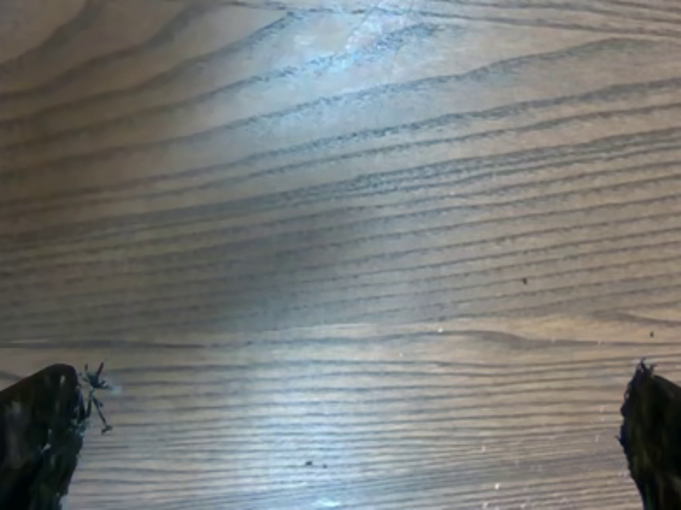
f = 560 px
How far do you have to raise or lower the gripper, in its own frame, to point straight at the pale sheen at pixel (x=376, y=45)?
up by 3.3 cm
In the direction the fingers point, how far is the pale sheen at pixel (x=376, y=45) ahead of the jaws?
13.9 cm
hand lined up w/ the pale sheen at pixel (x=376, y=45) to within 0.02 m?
no
